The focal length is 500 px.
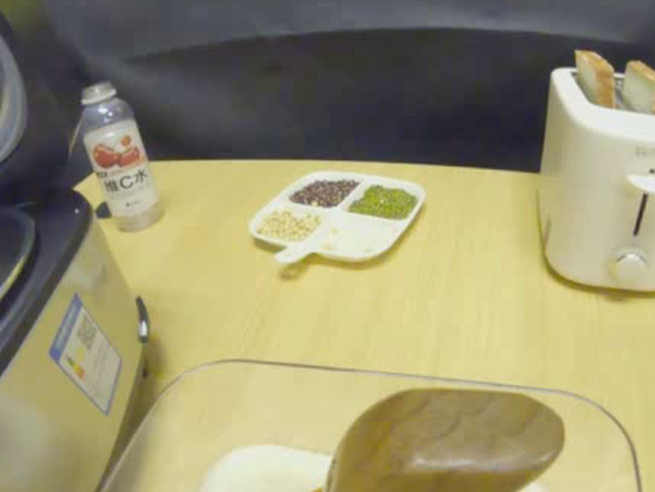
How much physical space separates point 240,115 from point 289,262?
16.06 inches

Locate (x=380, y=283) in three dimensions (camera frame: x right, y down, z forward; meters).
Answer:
(0.047, 0.038, 0.433)

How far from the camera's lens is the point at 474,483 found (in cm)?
6.3

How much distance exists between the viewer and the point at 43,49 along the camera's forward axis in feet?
0.709

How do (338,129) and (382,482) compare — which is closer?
(382,482)

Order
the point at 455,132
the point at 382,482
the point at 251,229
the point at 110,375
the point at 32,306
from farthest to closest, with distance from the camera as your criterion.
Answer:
the point at 455,132, the point at 251,229, the point at 110,375, the point at 32,306, the point at 382,482

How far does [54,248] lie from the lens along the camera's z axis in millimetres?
243

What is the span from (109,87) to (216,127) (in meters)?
0.296

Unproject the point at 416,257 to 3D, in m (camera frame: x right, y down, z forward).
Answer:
(0.084, 0.012, 0.462)

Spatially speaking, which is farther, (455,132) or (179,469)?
(455,132)

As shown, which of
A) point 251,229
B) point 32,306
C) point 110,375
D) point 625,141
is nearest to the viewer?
point 32,306

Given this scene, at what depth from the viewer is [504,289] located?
40.5 cm

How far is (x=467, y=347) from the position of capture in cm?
35.3

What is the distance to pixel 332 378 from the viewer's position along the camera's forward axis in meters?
0.344

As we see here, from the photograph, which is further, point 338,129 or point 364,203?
point 338,129

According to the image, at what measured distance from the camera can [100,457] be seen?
0.230 m

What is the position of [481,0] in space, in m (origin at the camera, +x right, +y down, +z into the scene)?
(0.202, -0.390, 0.575)

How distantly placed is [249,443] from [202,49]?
0.662m

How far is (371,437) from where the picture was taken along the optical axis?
7.4cm

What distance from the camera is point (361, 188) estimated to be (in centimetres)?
57.0

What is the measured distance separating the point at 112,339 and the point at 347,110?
0.555m

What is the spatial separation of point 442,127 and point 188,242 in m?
0.408

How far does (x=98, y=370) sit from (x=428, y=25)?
0.623 meters
